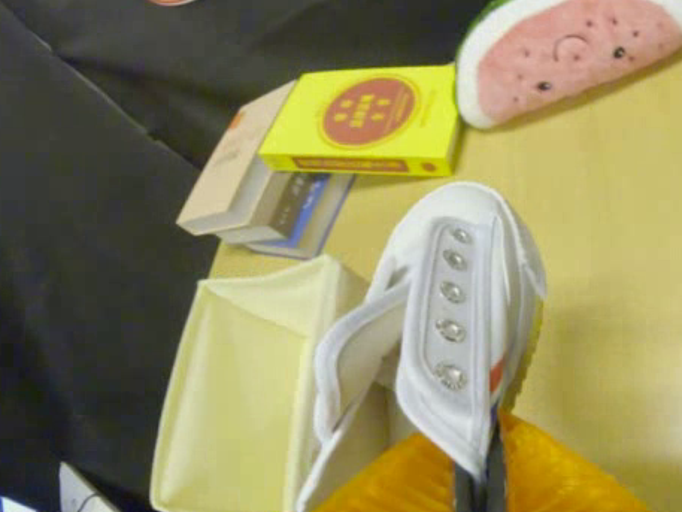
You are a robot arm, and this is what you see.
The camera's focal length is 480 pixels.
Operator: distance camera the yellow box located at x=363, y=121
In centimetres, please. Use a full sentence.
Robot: The depth of the yellow box located at x=363, y=121 is 60.0 centimeters.
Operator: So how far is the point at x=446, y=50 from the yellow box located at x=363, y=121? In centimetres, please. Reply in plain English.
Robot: Straight-line distance, the point at x=446, y=50 to the yellow box located at x=363, y=121: 31.3 centimeters.
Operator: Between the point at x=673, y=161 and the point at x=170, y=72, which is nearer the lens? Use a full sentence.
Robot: Between the point at x=673, y=161 and the point at x=170, y=72, the nearer to the camera turns out to be the point at x=673, y=161.
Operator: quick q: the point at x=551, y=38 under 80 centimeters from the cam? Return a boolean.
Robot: true
